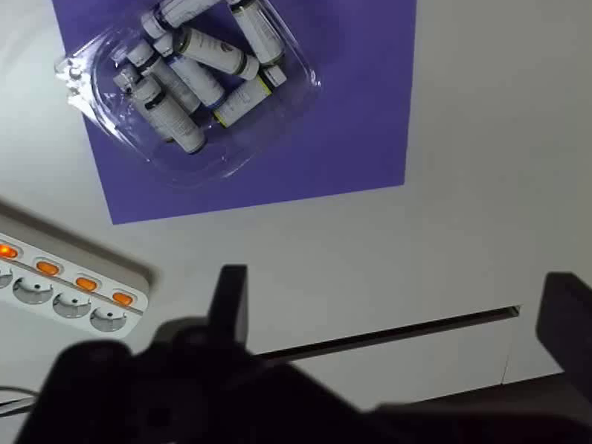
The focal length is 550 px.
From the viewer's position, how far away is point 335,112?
568 millimetres

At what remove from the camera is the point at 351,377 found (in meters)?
0.803

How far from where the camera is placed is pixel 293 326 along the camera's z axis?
725mm

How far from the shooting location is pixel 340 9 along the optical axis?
1.681 ft

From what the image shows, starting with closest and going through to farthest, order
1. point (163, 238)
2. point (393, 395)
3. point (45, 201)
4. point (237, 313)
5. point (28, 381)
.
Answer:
point (237, 313) < point (45, 201) < point (163, 238) < point (28, 381) < point (393, 395)

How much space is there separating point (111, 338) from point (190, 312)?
9.8cm

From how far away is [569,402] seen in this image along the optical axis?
2.909ft

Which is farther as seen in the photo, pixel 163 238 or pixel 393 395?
pixel 393 395

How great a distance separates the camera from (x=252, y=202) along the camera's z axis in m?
0.608

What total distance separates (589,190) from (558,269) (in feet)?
0.425

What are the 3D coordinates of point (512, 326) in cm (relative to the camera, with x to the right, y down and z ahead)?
(32.4, 15.7, 81.7)

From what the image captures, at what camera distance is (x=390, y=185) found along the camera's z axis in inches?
24.91

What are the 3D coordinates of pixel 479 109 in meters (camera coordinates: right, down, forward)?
(0.203, -0.124, 0.605)

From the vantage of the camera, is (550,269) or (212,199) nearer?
(212,199)

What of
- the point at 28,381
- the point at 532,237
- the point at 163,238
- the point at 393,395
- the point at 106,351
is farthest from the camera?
the point at 393,395

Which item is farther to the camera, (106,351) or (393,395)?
(393,395)

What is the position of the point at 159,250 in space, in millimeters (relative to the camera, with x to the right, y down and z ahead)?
(-155, 32, 617)

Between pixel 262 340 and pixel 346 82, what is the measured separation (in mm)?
359

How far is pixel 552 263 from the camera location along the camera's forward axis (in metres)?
0.763

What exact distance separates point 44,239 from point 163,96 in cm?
21.1

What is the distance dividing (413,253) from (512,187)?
0.147 meters

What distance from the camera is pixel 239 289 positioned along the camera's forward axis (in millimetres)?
140

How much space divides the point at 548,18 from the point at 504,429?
0.577m
